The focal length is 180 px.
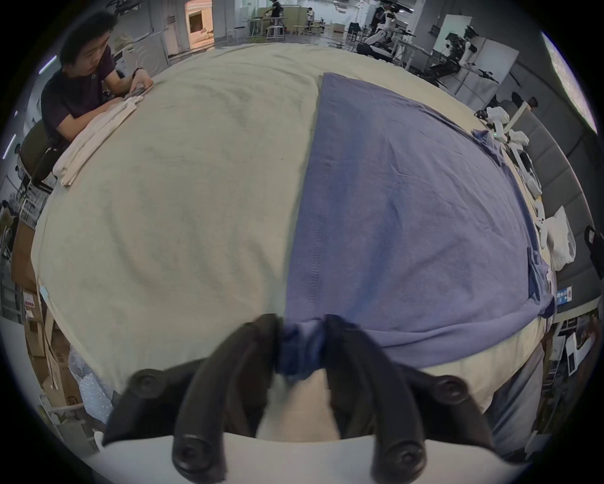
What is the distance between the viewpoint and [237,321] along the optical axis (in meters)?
0.11

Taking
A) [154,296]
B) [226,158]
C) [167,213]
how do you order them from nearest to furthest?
[154,296] → [167,213] → [226,158]

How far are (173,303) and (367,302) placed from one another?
145 millimetres

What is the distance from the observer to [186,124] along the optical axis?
0.17 m

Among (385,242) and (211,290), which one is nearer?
(211,290)

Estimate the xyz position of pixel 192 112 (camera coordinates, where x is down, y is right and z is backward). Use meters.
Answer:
(-0.194, -0.164, -0.185)

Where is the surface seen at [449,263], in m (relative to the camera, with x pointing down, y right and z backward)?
(0.020, 0.143, -0.135)

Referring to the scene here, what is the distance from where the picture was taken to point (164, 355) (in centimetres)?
8.9

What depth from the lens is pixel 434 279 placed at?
130mm

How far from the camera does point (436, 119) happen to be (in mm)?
255

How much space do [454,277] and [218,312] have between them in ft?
0.69

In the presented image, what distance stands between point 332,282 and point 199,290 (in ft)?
0.31

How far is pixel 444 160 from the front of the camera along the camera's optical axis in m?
0.19

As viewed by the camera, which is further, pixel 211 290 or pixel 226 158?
pixel 226 158

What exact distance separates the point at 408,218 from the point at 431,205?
0.04 meters

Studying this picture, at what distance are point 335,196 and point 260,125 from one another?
0.410 ft

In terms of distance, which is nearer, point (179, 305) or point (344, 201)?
point (179, 305)

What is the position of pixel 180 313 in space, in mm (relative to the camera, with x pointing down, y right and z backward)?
(51, -89, -103)

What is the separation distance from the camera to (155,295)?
0.341 ft

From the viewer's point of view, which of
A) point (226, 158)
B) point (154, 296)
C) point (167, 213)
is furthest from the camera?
point (226, 158)

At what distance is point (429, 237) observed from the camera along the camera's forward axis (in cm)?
14.1

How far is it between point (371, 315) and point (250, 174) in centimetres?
15.3

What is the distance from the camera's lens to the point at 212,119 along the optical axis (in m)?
0.18
